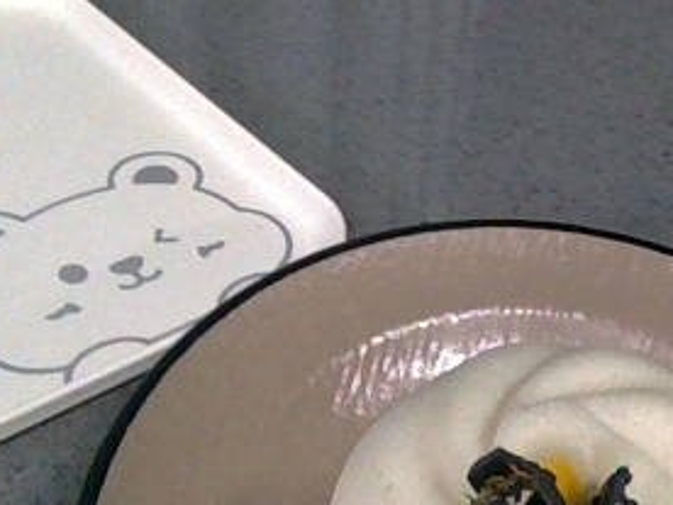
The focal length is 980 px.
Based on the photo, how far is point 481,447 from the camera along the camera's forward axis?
0.112m

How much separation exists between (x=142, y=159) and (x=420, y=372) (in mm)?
186

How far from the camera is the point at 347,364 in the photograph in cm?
27.2

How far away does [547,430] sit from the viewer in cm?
10.4

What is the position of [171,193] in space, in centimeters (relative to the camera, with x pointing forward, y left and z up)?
(39.7, 6.3, 2.2)

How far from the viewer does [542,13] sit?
544 millimetres

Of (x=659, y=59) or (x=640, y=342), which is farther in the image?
(x=659, y=59)

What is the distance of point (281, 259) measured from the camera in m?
0.365

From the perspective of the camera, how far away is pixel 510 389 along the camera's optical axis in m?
0.118

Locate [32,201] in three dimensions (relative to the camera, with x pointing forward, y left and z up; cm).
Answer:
(39.1, 11.3, 1.9)

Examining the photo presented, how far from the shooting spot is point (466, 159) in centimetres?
42.2

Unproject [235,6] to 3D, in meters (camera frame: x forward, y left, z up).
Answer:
(0.536, 0.051, 0.129)

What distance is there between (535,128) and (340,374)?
8.48 inches

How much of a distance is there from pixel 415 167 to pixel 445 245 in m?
0.134

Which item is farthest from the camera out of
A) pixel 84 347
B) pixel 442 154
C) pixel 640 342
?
pixel 442 154

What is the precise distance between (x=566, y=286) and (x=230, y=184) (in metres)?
0.164

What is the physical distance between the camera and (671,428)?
0.109m

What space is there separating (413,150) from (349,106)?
44mm

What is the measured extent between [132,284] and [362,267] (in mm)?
105

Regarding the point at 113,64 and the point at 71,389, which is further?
the point at 113,64

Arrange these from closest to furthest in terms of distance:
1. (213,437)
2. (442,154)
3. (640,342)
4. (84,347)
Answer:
(213,437) < (640,342) < (84,347) < (442,154)

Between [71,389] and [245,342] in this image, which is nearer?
[245,342]

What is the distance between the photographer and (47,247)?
36.8 centimetres
